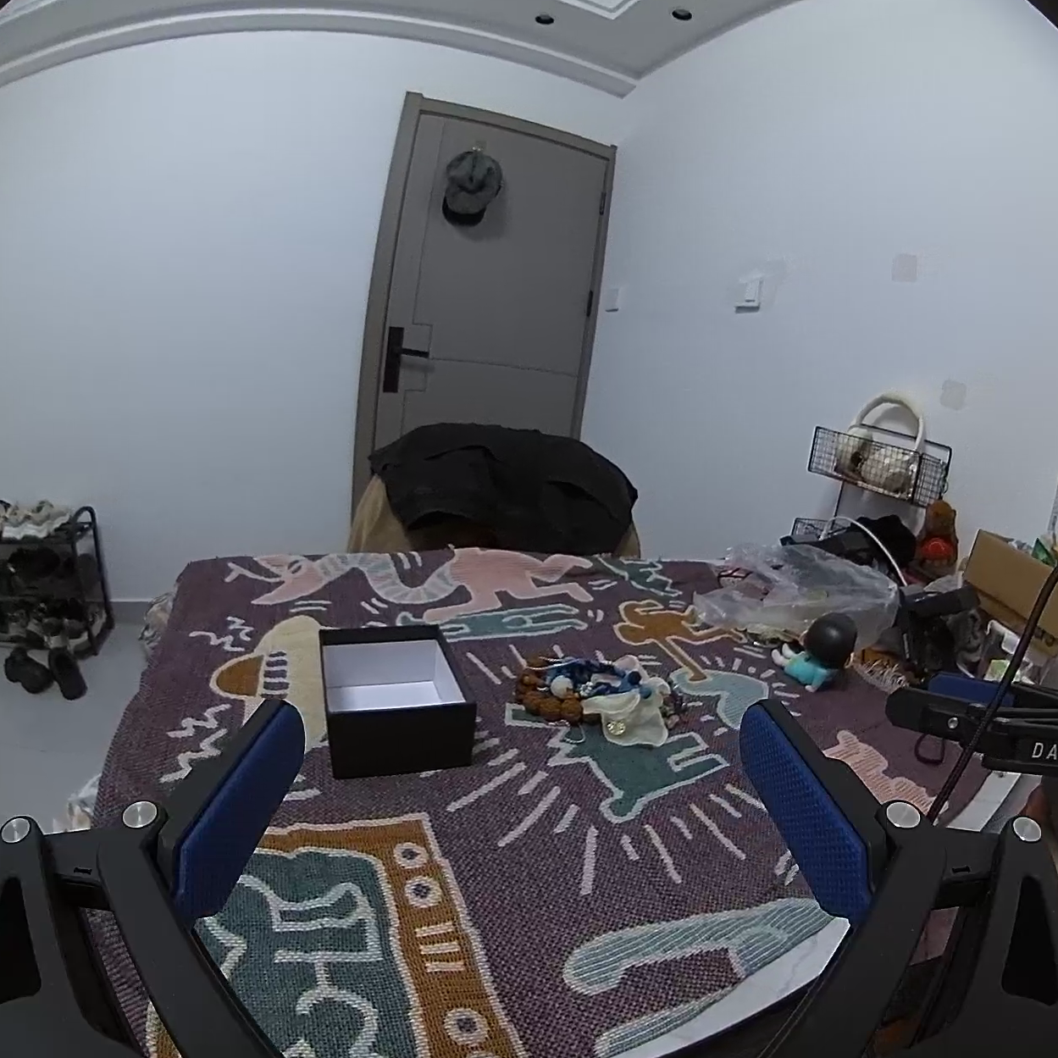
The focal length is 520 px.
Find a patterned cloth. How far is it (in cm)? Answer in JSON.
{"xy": [558, 899], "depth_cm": 25.9}
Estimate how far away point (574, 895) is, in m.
0.262
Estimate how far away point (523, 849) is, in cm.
29.4
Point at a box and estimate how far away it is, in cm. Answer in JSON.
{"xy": [398, 727], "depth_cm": 33.0}
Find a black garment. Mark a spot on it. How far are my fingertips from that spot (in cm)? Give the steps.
Where the fingertips would meet: at (518, 685), depth ~ 13.1 cm
Black garment: at (540, 493), depth ~ 93.5 cm
Forward = object depth - fingertip depth = 93.5 - 13.1 = 80.4 cm
Right of the fingertips ~ 3.8 cm
Down from the fingertips ~ -13.5 cm
Total distance = sqrt(forward**2 + right**2 + down**2) = sqrt(80.4**2 + 3.8**2 + (-13.5)**2) = 81.6 cm
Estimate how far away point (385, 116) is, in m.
1.355
